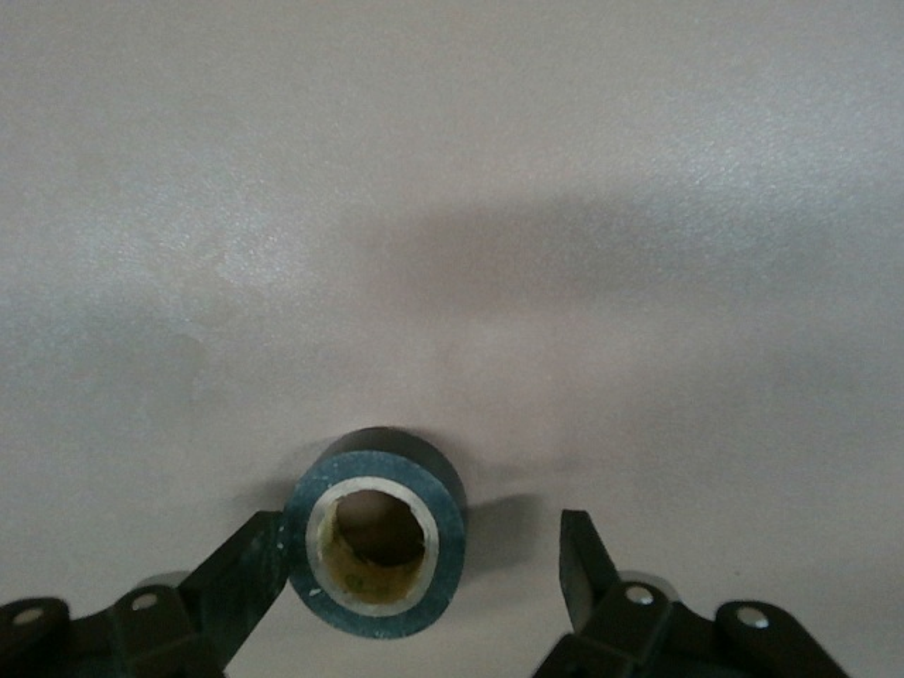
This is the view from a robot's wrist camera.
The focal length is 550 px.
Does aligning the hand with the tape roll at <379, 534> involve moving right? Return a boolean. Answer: False
